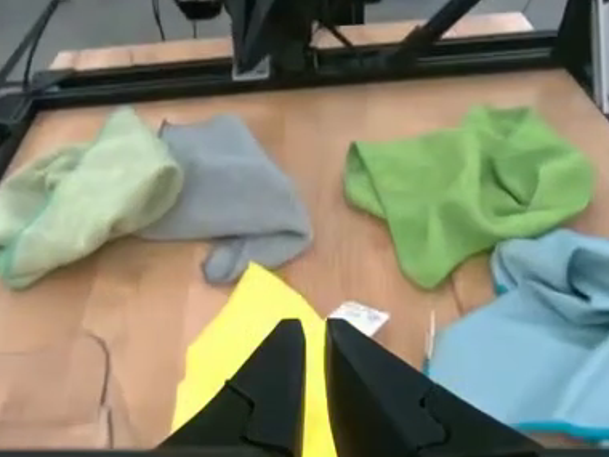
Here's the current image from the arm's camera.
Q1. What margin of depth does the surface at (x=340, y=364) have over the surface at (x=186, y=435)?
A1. 0.028 m

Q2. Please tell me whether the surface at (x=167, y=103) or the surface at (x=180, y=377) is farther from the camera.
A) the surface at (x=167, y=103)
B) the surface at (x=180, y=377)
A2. A

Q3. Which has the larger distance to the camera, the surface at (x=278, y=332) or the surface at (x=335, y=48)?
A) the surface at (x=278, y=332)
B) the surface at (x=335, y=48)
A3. B

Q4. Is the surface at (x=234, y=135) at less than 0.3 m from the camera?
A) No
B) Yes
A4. A

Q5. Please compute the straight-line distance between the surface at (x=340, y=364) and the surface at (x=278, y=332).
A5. 0.015 m

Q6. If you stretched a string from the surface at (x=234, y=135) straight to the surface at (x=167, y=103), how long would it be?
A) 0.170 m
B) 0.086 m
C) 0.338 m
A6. A

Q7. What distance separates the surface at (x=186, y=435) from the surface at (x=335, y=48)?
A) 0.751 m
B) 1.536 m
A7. A

